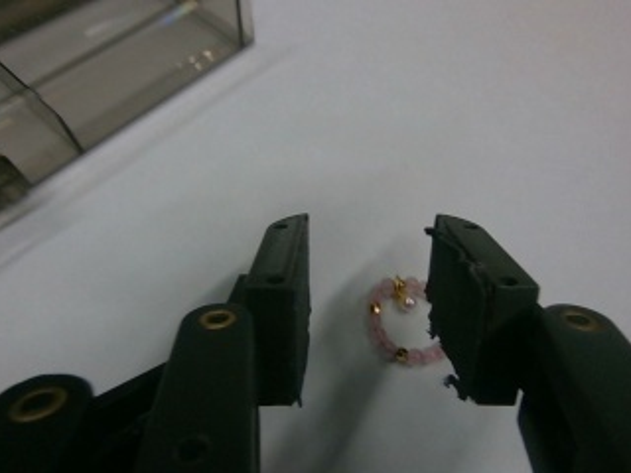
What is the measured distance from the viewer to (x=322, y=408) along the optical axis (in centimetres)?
11.2

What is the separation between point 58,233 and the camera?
5.19 inches

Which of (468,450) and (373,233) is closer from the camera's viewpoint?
(468,450)

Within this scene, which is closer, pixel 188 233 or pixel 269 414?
pixel 269 414

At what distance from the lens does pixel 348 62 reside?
0.565 feet

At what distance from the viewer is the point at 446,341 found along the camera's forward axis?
91 mm

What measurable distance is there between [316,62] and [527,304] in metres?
0.134

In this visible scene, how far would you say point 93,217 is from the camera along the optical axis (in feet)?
0.442

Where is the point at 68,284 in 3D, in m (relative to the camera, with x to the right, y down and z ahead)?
(-0.071, 0.014, 0.124)

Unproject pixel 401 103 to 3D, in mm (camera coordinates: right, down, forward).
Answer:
(33, -51, 163)

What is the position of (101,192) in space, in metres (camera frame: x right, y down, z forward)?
(-0.068, -0.014, 0.139)

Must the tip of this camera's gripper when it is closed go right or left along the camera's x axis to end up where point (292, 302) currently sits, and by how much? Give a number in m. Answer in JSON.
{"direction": "left", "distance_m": 0.018}

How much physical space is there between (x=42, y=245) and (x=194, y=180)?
1.90 inches

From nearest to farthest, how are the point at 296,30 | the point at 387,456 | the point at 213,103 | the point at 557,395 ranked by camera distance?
the point at 557,395
the point at 387,456
the point at 213,103
the point at 296,30

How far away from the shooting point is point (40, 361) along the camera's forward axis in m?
0.115

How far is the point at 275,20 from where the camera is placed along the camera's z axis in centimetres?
18.2

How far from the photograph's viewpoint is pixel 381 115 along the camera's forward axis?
160 mm

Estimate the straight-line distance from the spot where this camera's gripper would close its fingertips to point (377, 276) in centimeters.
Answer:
1.8

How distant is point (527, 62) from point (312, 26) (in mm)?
93

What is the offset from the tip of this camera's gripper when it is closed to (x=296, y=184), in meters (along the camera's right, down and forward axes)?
(-0.020, -0.025, 0.031)

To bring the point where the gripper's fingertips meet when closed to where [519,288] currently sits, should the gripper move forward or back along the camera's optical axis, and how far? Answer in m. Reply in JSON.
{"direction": "back", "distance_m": 0.042}

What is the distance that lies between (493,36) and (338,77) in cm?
7.6

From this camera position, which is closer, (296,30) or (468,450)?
(468,450)

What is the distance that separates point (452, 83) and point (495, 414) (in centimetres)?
12.3

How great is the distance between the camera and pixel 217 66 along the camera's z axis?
0.167 meters

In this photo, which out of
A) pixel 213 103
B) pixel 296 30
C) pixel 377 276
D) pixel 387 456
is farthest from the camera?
pixel 296 30

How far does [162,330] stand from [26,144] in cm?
6.7
